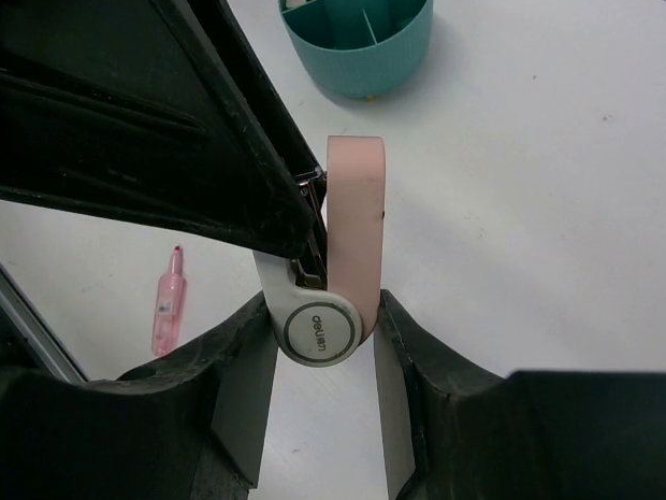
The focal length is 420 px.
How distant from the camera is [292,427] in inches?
15.74

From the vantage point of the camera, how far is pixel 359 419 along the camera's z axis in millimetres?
389

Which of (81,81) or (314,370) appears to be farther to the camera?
(314,370)

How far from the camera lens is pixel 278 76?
49.6 cm

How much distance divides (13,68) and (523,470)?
11.3 cm

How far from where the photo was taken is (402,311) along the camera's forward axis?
0.380 ft

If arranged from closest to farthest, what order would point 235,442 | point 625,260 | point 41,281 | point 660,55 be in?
point 235,442
point 625,260
point 660,55
point 41,281

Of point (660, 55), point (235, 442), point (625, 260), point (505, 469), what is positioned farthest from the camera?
point (660, 55)

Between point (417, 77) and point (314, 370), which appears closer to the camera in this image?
point (314, 370)

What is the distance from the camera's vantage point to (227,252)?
0.456m

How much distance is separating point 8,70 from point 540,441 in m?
0.113

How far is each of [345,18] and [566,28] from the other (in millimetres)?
243

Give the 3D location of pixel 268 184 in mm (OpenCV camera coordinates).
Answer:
(-16, -16, 105)

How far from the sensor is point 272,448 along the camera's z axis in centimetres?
39.9

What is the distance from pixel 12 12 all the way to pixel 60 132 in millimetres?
24

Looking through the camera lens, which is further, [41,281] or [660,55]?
[41,281]

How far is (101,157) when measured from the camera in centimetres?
9.7

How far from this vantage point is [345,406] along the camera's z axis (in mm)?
395

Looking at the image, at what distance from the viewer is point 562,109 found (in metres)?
0.418

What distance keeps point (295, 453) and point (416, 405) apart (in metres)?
0.376

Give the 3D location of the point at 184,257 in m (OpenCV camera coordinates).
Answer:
(-0.163, 0.008, 0.465)

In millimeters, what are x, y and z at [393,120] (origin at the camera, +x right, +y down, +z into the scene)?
(66, -140, 453)

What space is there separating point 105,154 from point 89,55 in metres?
0.021
